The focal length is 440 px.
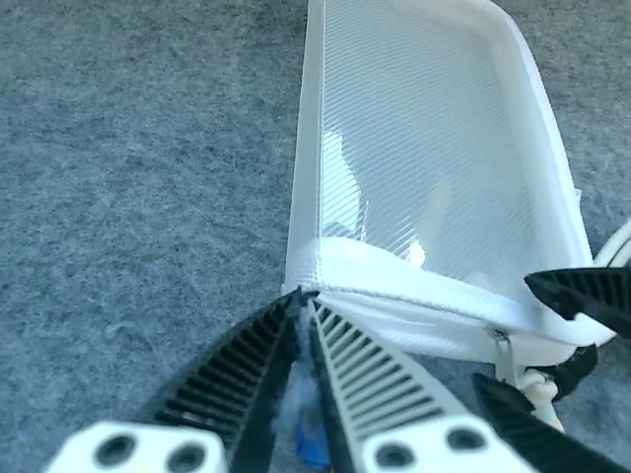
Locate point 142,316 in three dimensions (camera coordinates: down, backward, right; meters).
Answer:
(0.034, -0.190, -0.074)

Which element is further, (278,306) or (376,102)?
(376,102)

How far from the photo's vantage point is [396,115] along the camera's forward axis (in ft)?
0.741

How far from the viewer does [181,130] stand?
230mm

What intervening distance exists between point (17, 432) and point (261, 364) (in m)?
0.129

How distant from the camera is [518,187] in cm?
21.5

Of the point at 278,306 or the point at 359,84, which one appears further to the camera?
the point at 359,84

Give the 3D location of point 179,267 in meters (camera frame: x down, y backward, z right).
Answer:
(0.014, -0.200, -0.061)

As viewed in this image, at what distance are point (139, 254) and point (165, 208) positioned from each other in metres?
0.025

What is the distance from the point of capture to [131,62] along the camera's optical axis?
0.246 m

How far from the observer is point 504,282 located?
0.620 ft

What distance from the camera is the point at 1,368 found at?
7.01 inches

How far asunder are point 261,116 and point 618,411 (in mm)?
212

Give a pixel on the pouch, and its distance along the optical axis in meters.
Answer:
(424,168), 0.214 meters

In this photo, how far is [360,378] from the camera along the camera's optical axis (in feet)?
0.293

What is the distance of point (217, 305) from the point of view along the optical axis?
19.3 cm

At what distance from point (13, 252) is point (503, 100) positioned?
0.252m

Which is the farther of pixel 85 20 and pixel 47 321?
pixel 85 20
